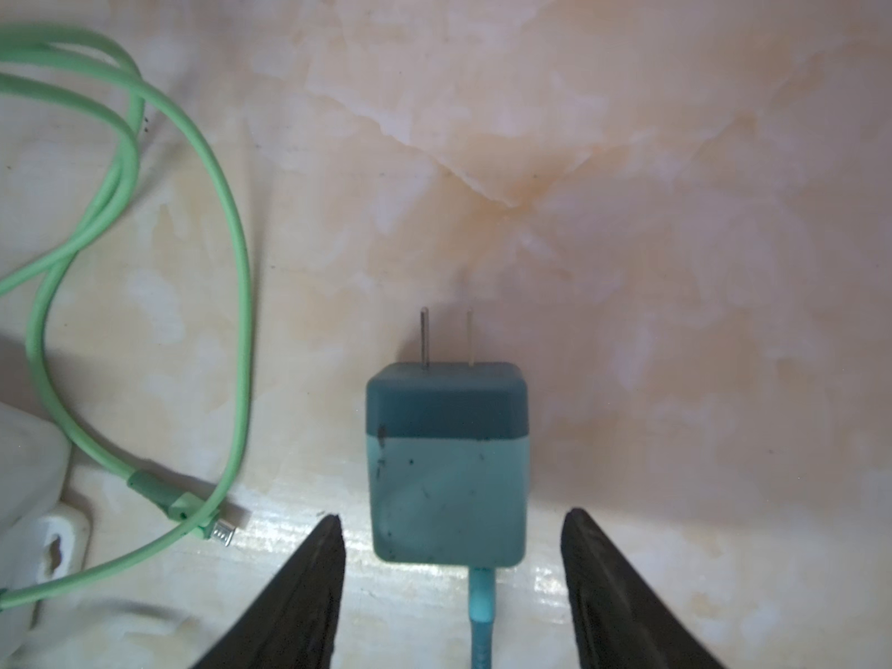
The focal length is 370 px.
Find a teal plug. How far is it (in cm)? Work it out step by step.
Position in the image: (447, 412)
Edge pixels: (368, 469), (528, 469)
Span in pixels = 528 - 368 = 160 px
Real span ≈ 4.1 cm
Distance from the camera = focal length * real span / span in pixels = 370 * 4.1 / 160 = 9.5 cm
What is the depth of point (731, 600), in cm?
11.6
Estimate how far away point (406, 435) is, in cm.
9.6
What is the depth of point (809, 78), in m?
0.11
